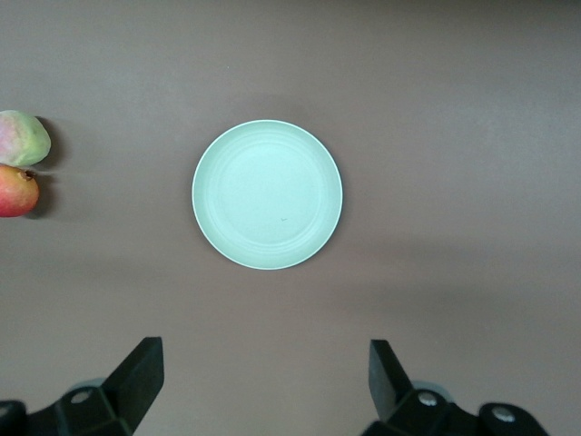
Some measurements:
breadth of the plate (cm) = 22
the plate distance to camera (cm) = 54
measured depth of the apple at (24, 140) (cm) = 49
